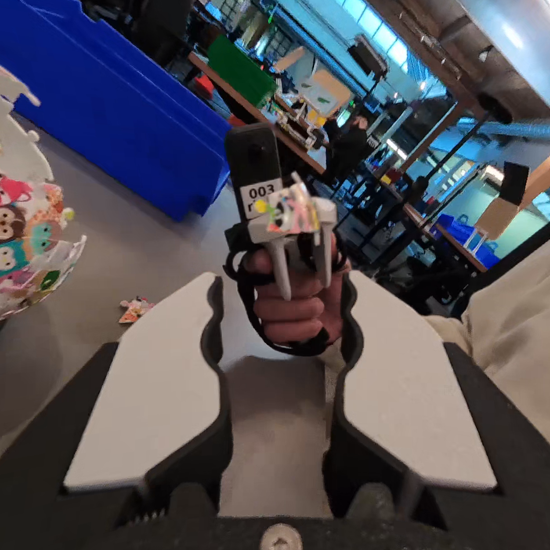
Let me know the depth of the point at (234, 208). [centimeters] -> The range from the camera to the point at (234, 208) is 62.6 centimetres.
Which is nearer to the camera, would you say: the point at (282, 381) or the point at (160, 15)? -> The point at (282, 381) and the point at (160, 15) differ in depth, and the closer of them is the point at (282, 381).
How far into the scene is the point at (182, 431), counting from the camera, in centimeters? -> The point at (182, 431) appears at a camera distance of 6.8 centimetres.
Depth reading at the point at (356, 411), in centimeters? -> Relative to the camera, the point at (356, 411) sits at a depth of 7.1 centimetres.
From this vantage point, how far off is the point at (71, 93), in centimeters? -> The point at (71, 93) has a depth from the camera of 39.5 centimetres.
